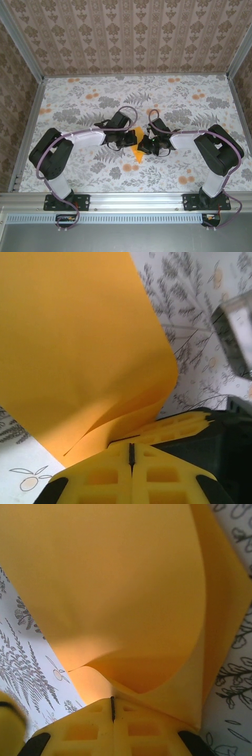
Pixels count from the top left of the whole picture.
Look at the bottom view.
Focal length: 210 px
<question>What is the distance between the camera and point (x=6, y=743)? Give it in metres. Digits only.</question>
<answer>0.058</answer>
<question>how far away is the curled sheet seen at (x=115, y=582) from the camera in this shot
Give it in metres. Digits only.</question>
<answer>0.063</answer>
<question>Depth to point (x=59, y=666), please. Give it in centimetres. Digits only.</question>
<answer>11.6</answer>
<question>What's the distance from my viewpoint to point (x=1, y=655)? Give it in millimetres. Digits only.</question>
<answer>192</answer>
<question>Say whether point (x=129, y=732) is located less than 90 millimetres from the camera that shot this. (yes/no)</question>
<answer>yes</answer>
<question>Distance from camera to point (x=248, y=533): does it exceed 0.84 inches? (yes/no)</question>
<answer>yes</answer>
